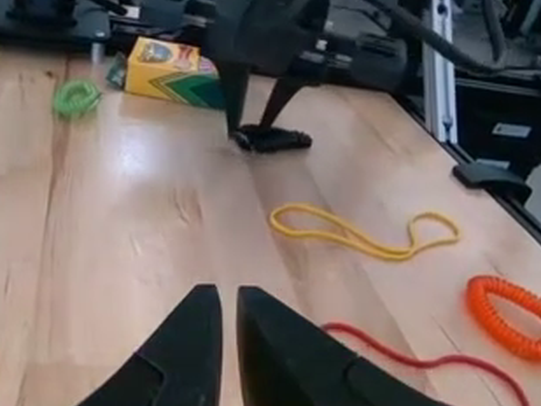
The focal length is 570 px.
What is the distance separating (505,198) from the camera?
475 millimetres

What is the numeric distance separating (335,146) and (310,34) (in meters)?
0.157

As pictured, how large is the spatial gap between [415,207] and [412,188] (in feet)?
0.099

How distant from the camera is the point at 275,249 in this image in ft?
1.098

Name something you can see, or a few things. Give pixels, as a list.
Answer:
- yellow band (393, 254)

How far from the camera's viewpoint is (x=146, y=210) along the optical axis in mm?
333

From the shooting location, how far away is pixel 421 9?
1.912 ft

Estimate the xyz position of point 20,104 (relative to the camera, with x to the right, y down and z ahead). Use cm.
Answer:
(-18.9, -7.5, 40.6)

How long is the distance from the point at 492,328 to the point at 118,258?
0.202 meters

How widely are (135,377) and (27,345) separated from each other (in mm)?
186

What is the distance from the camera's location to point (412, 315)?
318mm

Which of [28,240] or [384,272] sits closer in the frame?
[28,240]

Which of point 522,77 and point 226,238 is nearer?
point 226,238

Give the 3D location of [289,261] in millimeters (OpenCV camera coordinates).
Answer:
(10, 34, 328)

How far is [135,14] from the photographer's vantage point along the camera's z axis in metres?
0.564

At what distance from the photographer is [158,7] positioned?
391mm

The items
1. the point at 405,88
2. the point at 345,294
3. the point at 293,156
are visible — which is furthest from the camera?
the point at 405,88

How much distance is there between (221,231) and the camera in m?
0.336
